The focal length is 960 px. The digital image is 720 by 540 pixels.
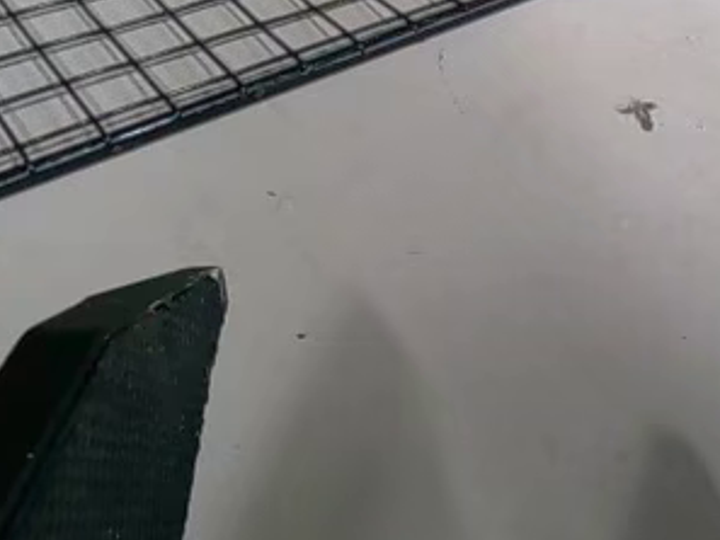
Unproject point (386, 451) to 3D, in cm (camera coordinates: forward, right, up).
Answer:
(12.0, 0.4, -2.2)

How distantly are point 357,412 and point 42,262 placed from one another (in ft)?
0.162

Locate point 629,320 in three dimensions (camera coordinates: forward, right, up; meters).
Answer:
(0.136, 0.039, -0.007)

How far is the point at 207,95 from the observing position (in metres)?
0.165

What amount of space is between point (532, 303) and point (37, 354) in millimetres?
77

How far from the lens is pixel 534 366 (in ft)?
0.426

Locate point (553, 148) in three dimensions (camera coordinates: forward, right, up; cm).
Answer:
(16.0, 3.3, 2.1)

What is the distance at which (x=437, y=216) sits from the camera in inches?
5.82

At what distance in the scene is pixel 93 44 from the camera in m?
0.174

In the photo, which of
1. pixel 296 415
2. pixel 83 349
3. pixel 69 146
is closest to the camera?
pixel 83 349

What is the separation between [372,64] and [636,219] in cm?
5.6

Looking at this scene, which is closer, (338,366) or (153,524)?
(153,524)

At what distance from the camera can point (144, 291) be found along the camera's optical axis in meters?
0.096

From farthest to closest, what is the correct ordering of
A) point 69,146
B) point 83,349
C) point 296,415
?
point 69,146
point 296,415
point 83,349

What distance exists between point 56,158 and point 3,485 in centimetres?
9.6

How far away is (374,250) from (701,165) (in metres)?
0.060

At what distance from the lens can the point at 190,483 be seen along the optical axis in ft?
0.321

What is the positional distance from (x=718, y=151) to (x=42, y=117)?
0.372 feet

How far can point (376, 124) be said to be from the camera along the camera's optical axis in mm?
162

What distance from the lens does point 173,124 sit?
6.29 inches

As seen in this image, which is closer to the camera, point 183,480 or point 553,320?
point 183,480

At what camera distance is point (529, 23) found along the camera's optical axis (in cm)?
18.5

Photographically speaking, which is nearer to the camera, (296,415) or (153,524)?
(153,524)
